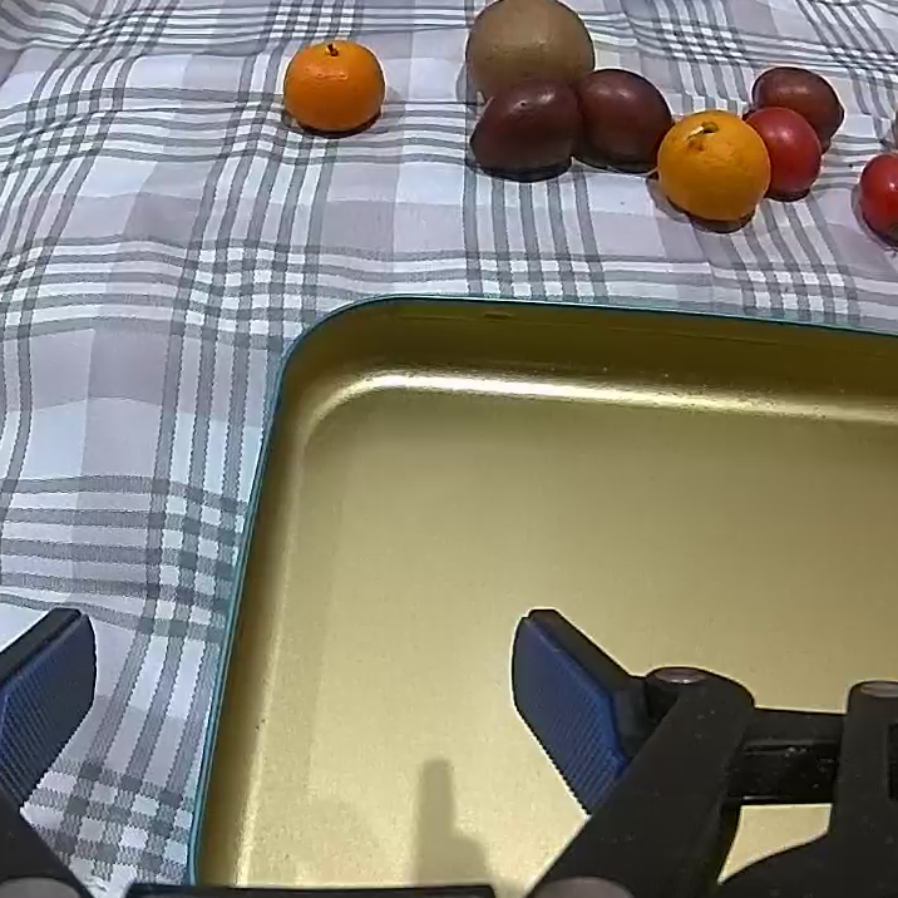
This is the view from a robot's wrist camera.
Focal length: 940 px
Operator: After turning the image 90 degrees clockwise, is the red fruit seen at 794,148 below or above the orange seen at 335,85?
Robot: below
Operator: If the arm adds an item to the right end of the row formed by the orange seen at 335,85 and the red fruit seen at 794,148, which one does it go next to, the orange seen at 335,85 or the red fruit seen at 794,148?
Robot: the red fruit
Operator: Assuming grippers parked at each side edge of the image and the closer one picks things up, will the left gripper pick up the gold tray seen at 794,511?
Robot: no
